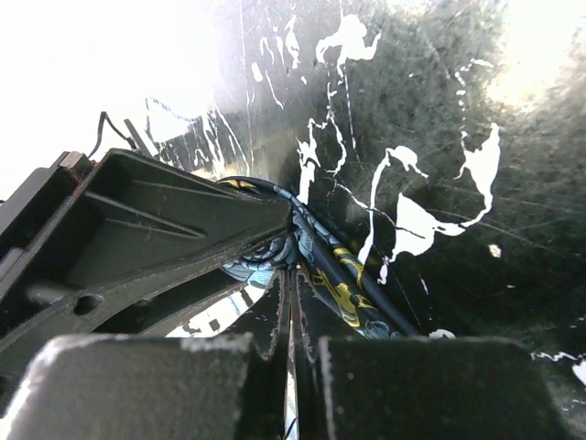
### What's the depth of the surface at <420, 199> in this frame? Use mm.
Around 87 mm

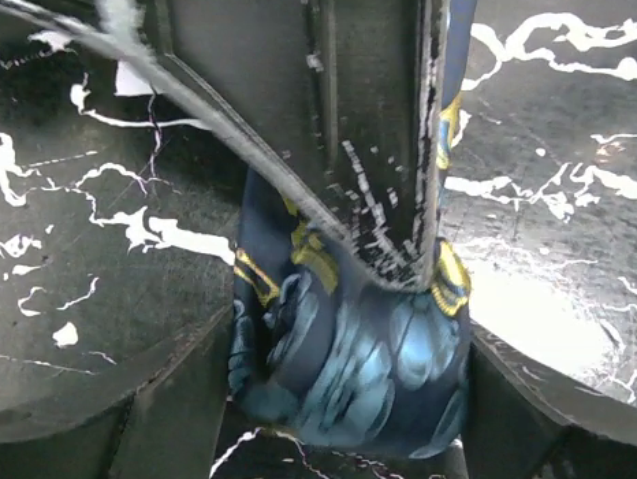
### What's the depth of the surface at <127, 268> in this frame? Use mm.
Around 157 mm

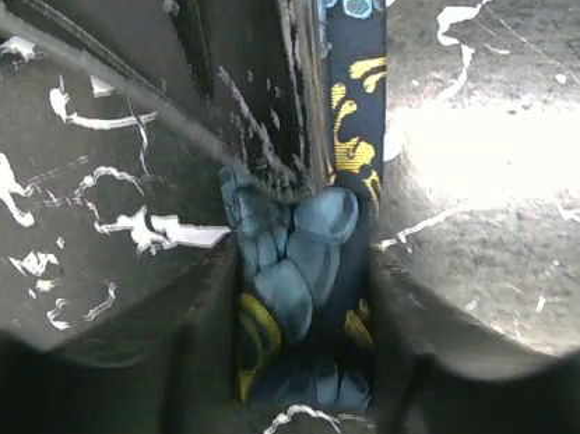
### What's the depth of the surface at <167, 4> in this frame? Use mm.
Around 101 mm

